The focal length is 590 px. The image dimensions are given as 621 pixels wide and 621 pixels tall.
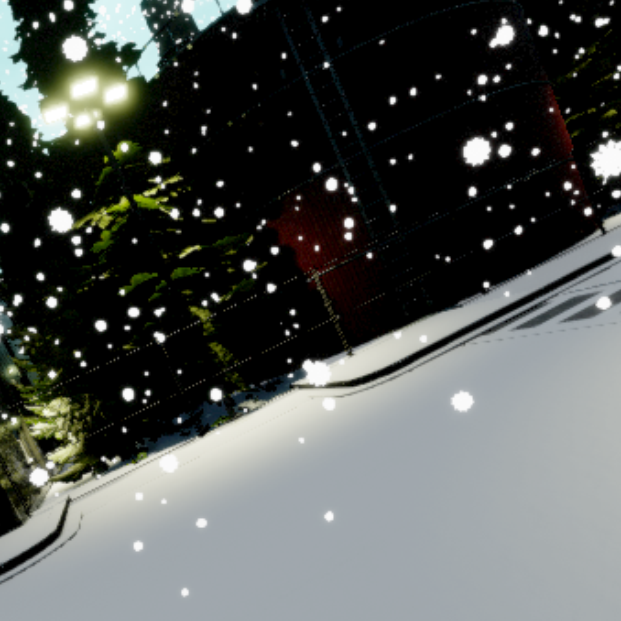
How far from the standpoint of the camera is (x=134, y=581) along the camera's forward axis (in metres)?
7.02

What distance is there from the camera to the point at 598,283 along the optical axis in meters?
14.2

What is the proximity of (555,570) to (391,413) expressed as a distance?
20.7 feet

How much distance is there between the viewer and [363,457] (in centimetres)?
837

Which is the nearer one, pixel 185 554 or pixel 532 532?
pixel 532 532

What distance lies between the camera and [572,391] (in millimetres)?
7506

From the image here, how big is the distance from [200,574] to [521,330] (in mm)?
8739

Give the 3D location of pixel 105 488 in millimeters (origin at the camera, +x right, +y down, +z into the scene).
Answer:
(-5584, 4854, 14879)

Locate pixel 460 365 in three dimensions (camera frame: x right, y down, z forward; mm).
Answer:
(2863, 1167, 11710)

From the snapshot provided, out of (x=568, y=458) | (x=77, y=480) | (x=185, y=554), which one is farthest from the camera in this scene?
(x=77, y=480)

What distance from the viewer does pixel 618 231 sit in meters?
21.5

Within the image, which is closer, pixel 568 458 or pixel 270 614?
pixel 270 614

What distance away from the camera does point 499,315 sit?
14772mm

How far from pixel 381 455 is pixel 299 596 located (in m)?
3.38

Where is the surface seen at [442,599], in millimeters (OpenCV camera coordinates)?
(950, 2108, 4074)

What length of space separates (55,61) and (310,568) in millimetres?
18879

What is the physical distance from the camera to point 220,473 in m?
11.2

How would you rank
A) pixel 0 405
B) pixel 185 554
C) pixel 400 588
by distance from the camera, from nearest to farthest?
1. pixel 400 588
2. pixel 185 554
3. pixel 0 405

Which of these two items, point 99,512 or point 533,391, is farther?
point 99,512

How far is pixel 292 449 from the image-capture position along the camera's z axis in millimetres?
10647

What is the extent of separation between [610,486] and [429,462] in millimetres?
2474

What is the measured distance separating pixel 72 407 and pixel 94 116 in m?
8.98

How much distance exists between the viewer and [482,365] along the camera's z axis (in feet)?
35.9
